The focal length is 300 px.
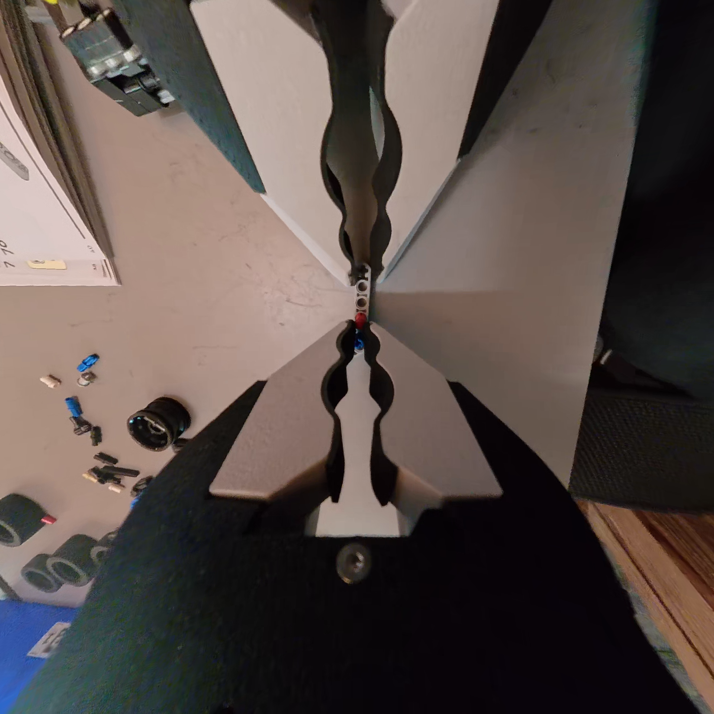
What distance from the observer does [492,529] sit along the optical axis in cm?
5.8

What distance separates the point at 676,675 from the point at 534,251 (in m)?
1.628

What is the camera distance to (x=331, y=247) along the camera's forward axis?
0.114 meters

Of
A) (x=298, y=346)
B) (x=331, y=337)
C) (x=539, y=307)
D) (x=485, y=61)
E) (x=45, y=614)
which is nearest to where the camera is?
(x=485, y=61)

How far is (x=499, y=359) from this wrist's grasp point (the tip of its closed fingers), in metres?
0.079

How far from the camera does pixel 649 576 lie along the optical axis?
1.855 ft

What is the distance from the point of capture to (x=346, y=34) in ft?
0.392

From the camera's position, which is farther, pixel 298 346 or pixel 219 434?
pixel 298 346

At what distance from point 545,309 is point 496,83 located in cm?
10.3

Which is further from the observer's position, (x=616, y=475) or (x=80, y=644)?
(x=616, y=475)

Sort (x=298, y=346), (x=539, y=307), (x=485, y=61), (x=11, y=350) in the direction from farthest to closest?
(x=11, y=350) → (x=298, y=346) → (x=539, y=307) → (x=485, y=61)

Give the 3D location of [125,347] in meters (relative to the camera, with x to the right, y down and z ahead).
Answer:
(-0.152, -0.006, 0.196)

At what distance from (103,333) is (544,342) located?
26.4 centimetres

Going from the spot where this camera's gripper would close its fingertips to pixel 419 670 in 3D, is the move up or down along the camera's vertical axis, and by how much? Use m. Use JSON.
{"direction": "down", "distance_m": 0.056}

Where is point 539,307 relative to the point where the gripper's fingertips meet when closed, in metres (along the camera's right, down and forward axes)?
(0.090, -0.010, -0.004)

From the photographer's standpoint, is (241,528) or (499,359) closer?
(241,528)

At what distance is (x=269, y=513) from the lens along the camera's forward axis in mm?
61

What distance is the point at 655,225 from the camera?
0.122 m

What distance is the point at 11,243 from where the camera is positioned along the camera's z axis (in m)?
0.171

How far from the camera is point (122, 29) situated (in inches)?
3.85

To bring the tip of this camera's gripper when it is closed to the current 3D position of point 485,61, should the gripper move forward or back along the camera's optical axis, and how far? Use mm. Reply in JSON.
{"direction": "back", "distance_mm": 79}

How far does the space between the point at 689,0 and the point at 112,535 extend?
1.518ft

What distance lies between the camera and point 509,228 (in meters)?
0.137

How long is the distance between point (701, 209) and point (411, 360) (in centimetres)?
11.8

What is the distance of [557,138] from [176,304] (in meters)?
0.206

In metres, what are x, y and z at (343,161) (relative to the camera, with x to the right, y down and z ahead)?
(-0.006, -0.089, 0.137)

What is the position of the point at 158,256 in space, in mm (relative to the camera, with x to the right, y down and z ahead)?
(-111, -56, 168)
